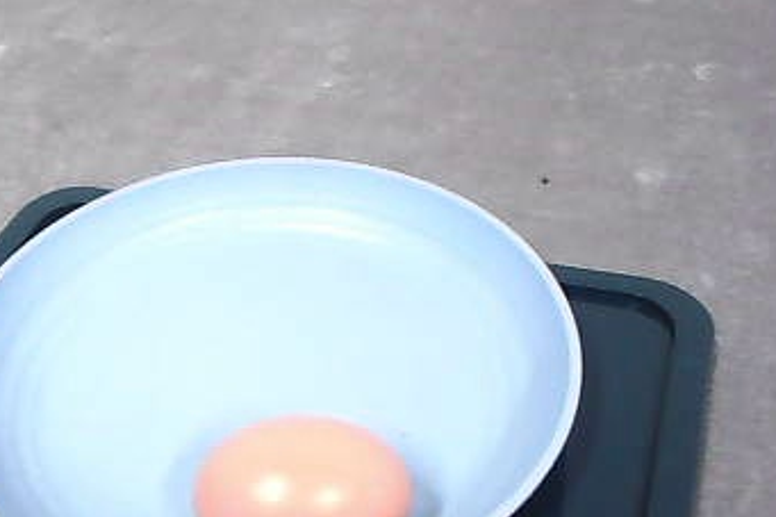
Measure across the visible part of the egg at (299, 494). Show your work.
Physical span ≈ 5.8 cm
Opposite edges: (194, 494), (410, 494)
Apparent span = 410 − 194 = 216 px
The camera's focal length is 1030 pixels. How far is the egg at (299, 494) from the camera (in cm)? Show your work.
Depth = focal length × physical span / apparent span = 1030 × 5.8 / 216 = 27.7 cm
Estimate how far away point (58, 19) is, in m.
0.569
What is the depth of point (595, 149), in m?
0.432
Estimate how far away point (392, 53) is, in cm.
50.5
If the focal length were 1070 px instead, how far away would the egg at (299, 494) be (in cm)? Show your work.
Depth = focal length × physical span / apparent span = 1070 × 5.8 / 216 = 28.7 cm
